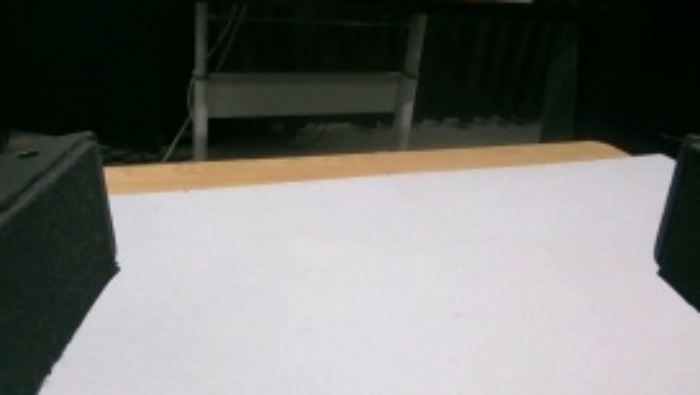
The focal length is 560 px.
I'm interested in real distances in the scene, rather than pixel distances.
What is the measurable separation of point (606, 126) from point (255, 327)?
1497mm

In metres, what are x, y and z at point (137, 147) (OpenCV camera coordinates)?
(-0.809, -0.191, 2.100)

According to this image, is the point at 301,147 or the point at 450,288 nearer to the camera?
the point at 450,288

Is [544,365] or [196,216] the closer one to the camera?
[544,365]

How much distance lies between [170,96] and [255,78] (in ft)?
1.42

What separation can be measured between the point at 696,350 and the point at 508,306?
12.3 cm

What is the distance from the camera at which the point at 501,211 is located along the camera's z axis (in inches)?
20.81

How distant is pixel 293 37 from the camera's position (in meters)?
2.32

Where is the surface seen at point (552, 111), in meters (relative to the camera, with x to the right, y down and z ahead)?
(0.643, -0.274, 1.765)

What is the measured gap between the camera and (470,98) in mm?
2953

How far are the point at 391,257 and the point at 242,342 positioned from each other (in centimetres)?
14.4

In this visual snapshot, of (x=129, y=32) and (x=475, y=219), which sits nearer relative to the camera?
(x=475, y=219)

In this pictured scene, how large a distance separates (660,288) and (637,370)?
112 mm

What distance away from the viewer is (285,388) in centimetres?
30.7

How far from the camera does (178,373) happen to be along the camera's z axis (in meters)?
0.31

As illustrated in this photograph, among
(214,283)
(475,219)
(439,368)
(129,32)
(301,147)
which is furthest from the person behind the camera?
(301,147)

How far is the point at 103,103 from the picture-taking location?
79.55 inches

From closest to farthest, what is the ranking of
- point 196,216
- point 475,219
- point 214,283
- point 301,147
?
point 214,283 → point 196,216 → point 475,219 → point 301,147

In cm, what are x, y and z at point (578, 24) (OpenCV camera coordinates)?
(67.9, -51.6, 164.0)

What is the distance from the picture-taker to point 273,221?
18.35 inches

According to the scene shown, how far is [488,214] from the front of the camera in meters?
0.52

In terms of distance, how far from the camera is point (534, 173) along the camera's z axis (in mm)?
626

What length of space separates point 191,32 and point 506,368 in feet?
6.85
